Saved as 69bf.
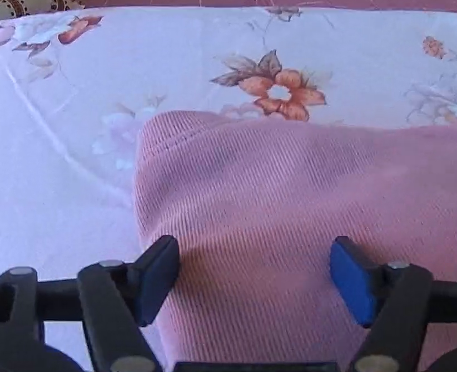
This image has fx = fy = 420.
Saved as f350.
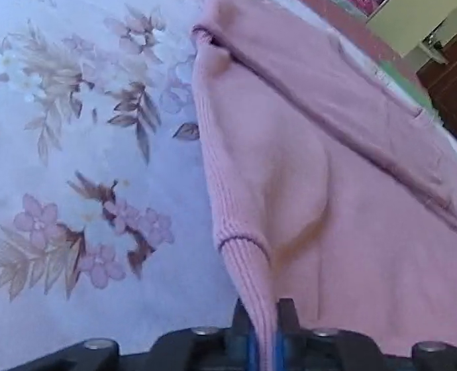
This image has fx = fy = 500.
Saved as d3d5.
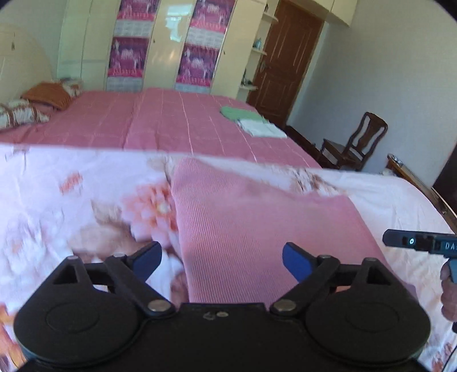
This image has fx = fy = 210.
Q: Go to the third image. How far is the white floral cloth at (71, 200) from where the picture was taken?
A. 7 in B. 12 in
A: A
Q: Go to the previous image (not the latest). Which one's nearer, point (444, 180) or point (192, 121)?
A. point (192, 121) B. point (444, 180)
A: A
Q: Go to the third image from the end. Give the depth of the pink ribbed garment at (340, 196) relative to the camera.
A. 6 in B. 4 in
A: A
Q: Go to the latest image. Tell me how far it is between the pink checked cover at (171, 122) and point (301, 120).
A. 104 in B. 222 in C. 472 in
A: A
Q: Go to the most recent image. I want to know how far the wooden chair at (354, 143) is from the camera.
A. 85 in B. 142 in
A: A
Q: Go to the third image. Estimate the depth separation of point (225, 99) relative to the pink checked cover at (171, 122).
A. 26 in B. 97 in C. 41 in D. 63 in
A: A
